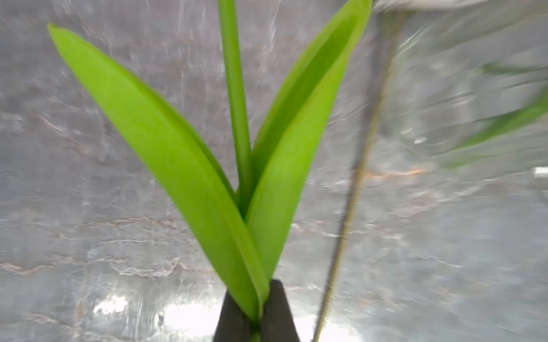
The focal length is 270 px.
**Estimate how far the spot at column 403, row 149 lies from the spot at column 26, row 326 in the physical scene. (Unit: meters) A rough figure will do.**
I get 0.29 m.

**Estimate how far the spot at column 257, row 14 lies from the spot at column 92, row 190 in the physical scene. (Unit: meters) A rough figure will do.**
I get 0.17 m.

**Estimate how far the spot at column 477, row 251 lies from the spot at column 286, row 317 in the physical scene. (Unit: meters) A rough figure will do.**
I get 0.24 m.

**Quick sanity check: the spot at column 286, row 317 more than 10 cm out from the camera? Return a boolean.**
false

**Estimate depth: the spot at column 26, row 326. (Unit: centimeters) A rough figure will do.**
About 16 cm.

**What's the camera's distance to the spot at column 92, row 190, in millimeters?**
Looks like 172 mm.

